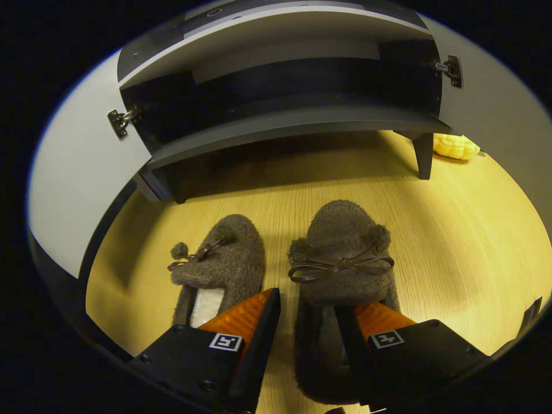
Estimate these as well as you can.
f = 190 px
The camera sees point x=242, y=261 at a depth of eighteen centimetres.
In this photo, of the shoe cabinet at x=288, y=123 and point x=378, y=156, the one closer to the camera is the shoe cabinet at x=288, y=123.
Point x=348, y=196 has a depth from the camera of twenty-six centimetres.
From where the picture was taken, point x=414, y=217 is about twenty centimetres away.
